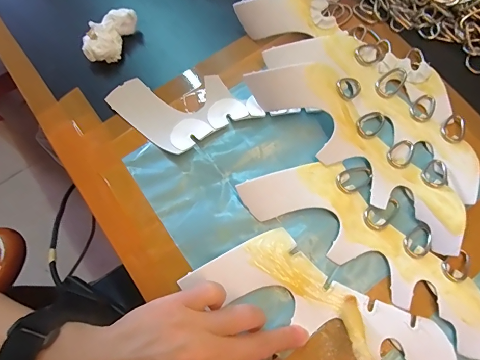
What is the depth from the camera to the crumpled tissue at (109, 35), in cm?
34.8
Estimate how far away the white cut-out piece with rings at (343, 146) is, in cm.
29.8
